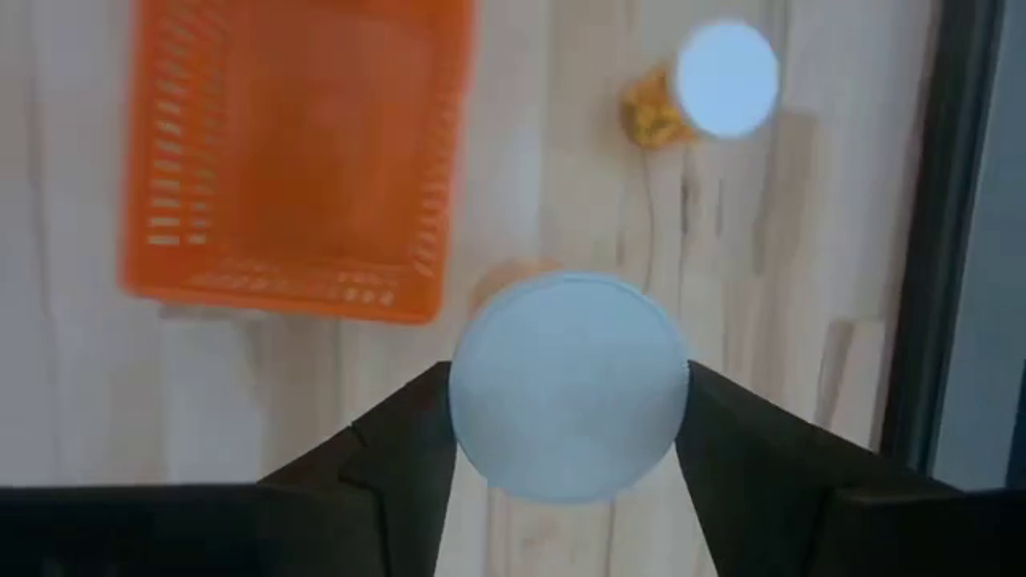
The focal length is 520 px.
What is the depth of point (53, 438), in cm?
23.5
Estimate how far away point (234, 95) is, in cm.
22.9
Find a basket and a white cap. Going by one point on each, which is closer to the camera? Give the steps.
Basket: at (300, 90), depth ≈ 23.4 cm
White cap: at (568, 377), depth ≈ 9.3 cm
Compare the depths: 9.3 < 23.4
Closer: white cap
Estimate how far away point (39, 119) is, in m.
0.22
